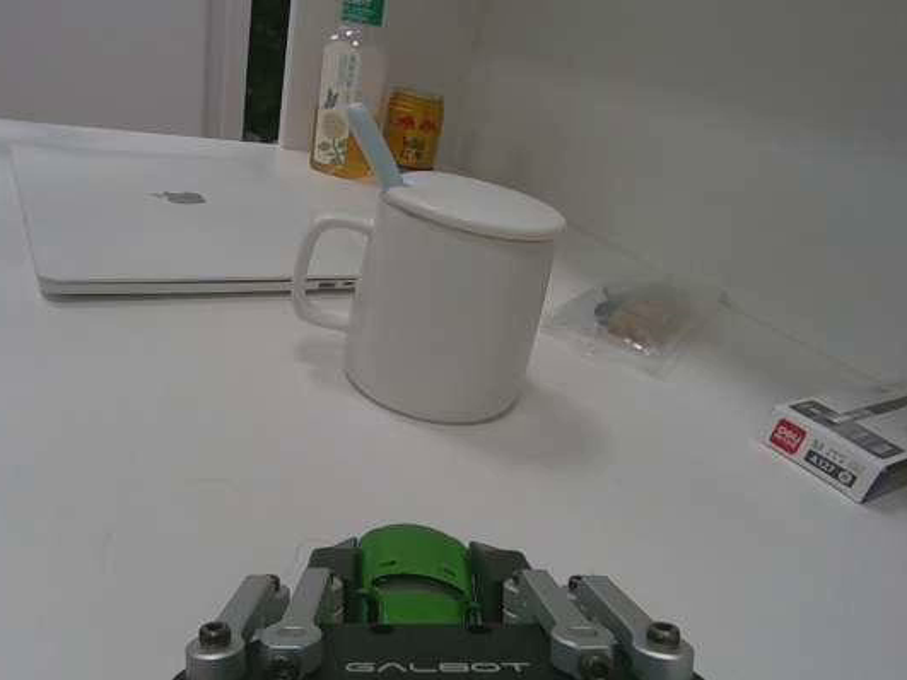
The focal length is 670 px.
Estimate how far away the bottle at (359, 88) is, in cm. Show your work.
True size ≈ 6.5 cm
Edge pixels: (320, 83), (383, 92)
Size in pixels = sqrt((383 - 320)^2 + (92 - 83)^2) = 64 px
Depth = focal length * true size / size in pixels = 670 * 6.5 / 64 = 68.0 cm
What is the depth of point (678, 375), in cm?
41.9
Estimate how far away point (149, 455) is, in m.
0.26
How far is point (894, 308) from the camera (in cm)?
45.5
